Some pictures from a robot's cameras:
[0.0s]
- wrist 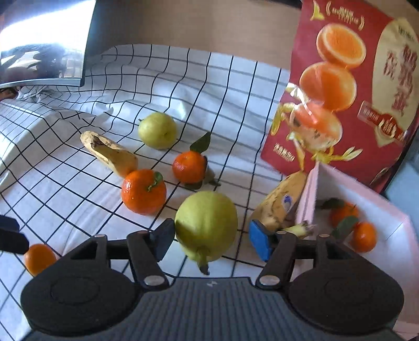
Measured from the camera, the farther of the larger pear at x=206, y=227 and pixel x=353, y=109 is pixel x=353, y=109.
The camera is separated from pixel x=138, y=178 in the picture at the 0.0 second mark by 0.184 metres.
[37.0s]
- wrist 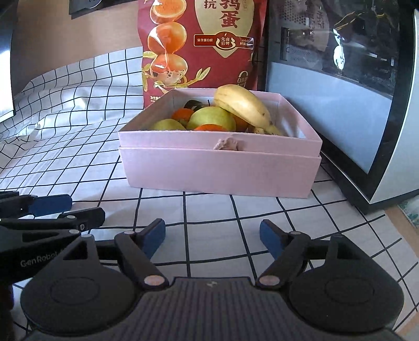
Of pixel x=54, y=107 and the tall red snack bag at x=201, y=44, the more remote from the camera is pixel x=54, y=107.
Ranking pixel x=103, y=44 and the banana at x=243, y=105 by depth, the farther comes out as pixel x=103, y=44.
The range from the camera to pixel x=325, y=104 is 0.215 metres.
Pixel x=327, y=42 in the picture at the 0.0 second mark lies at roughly 0.191 metres from the camera.
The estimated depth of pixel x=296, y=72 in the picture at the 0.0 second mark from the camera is 0.246 metres.
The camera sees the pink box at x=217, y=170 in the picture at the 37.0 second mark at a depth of 0.184 metres.
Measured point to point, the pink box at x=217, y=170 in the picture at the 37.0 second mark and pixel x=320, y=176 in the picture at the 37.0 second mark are 0.139 metres apart.
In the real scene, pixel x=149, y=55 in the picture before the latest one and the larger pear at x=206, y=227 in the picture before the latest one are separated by 0.412 metres, point to point.
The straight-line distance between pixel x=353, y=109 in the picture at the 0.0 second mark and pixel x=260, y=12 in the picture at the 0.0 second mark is 0.242 metres.
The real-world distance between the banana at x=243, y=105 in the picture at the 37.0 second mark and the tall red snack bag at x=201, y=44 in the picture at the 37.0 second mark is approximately 0.210 metres.
